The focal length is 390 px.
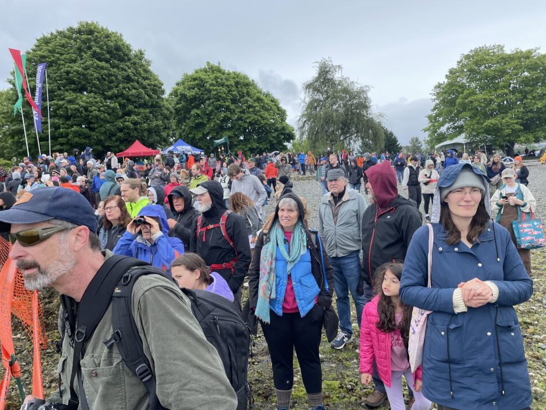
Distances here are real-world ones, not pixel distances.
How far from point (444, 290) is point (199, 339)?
1575mm

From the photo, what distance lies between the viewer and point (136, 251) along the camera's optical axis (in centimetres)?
413

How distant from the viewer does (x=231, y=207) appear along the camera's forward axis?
688 cm

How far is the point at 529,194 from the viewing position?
6.27 m

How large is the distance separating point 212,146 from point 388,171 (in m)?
45.4

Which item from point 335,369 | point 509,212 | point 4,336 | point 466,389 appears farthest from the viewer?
point 509,212

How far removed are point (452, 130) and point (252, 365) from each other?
56180 mm

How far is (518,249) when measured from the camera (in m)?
6.14

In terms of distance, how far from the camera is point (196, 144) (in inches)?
1925

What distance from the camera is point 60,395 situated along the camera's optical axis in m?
1.74

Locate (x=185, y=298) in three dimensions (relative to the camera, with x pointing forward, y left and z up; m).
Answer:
(1.53, 0.34, -0.37)

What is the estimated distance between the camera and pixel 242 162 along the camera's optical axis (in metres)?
21.7

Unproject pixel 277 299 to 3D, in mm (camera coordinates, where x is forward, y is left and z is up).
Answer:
(3508, -38, -853)

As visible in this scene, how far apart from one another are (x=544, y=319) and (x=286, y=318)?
13.4 feet

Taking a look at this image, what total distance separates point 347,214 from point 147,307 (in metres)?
3.65

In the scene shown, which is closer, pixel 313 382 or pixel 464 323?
pixel 464 323

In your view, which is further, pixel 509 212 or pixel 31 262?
pixel 509 212

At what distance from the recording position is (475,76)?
1993 inches

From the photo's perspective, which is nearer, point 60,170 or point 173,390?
point 173,390

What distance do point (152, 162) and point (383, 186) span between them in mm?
31217

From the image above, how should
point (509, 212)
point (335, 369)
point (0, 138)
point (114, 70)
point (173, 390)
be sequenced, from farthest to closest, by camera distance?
point (0, 138) → point (114, 70) → point (509, 212) → point (335, 369) → point (173, 390)

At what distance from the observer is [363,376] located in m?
3.29

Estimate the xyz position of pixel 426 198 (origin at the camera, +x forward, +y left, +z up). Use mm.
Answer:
(11232, -4448, 189)
